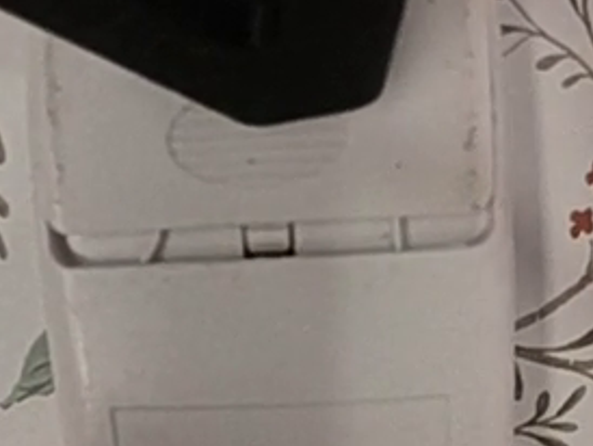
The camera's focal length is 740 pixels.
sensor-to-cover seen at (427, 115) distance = 74 millimetres
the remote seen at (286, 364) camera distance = 78 millimetres
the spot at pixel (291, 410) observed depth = 79 millimetres
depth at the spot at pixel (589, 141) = 93 millimetres
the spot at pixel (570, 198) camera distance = 94 millimetres
